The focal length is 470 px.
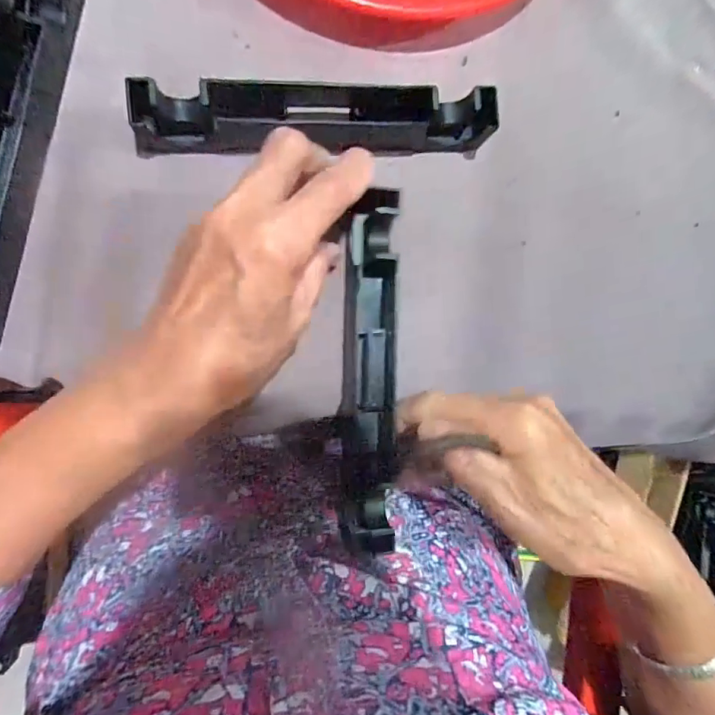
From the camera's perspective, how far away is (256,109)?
0.852 ft

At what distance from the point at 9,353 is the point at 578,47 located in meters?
0.391

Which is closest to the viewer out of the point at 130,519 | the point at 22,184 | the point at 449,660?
the point at 449,660

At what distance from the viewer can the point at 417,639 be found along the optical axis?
22.6 cm

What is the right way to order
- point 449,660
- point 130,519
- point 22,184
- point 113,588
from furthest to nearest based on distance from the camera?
point 130,519 → point 113,588 → point 22,184 → point 449,660

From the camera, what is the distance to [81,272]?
250mm

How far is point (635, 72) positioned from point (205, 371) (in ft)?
1.124

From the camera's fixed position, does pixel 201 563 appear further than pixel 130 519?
No

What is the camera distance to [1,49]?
228mm

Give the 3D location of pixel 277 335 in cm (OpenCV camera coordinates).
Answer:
(-3.5, -1.0, 20.5)

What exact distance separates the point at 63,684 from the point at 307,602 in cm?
15.8

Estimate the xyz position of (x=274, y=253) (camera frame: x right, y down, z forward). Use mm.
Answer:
(-33, -42, 189)

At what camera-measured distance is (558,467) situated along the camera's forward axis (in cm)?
21.6

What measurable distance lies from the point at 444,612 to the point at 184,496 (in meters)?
0.173

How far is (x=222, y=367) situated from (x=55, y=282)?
127 mm

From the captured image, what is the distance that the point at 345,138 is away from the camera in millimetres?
278

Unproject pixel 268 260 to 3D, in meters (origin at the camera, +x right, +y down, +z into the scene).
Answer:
(-0.035, -0.039, 0.188)

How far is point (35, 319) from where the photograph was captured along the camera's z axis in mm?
250

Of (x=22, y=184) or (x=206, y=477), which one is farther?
(x=206, y=477)

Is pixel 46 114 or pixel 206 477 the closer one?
pixel 46 114

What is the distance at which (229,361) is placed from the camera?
0.634 feet

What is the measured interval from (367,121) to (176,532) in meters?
0.272

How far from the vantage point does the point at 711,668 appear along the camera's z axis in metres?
0.237
